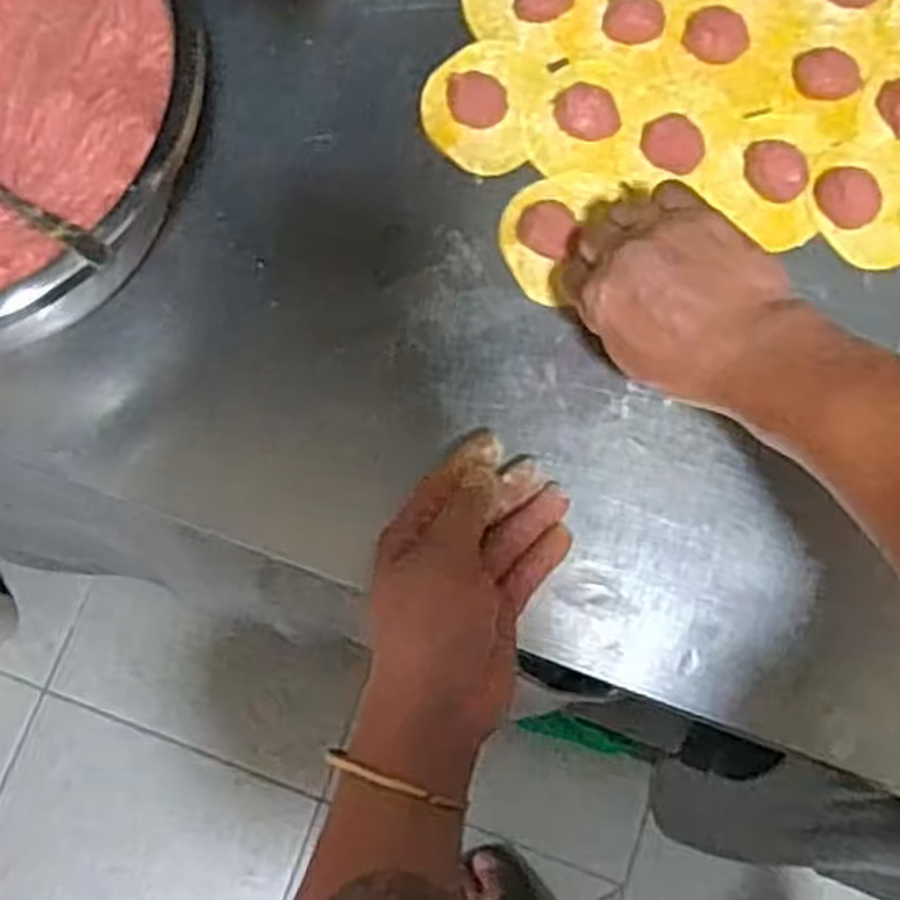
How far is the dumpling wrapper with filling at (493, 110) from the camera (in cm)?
61.3
